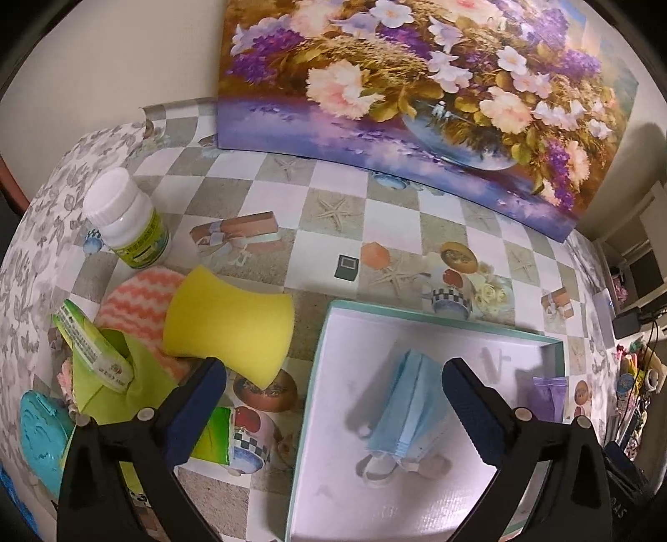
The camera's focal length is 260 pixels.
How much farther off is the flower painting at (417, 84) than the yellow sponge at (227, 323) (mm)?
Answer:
34
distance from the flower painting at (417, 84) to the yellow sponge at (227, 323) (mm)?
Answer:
307
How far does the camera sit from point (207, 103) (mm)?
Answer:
272
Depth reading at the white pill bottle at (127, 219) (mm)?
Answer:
151
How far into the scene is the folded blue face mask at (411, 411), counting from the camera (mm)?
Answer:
167
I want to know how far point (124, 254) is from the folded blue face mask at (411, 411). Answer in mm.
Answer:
273
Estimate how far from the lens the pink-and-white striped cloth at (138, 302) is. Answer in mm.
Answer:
175
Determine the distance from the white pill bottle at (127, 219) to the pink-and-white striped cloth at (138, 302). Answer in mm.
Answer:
72
